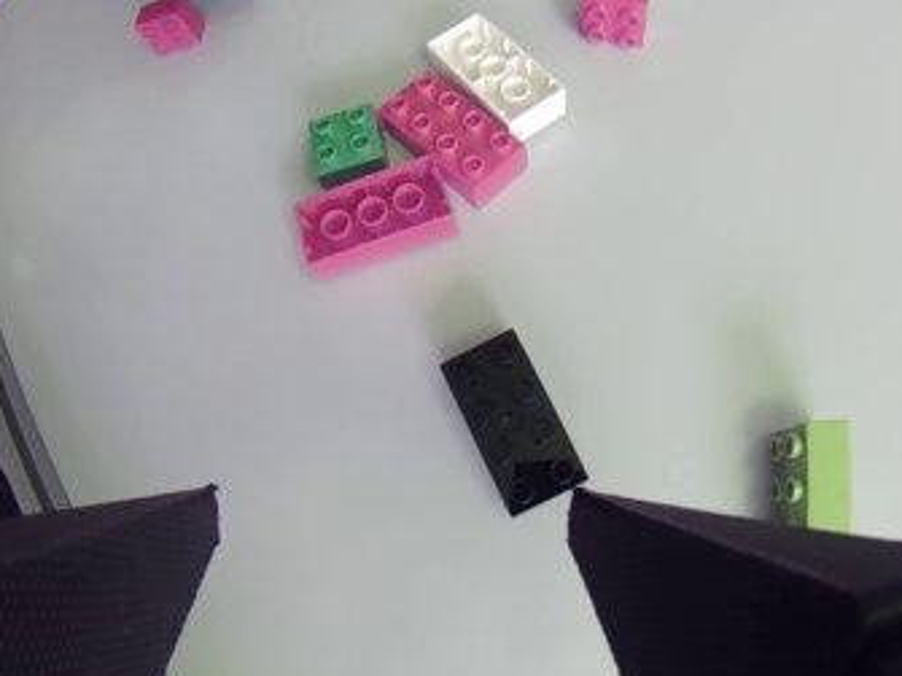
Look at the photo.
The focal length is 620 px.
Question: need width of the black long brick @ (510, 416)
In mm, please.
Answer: Roughly 30 millimeters.

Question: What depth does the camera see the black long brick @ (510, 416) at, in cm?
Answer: I'd estimate 21.9 centimeters.

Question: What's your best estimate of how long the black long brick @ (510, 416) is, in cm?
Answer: That's around 6.4 centimeters.

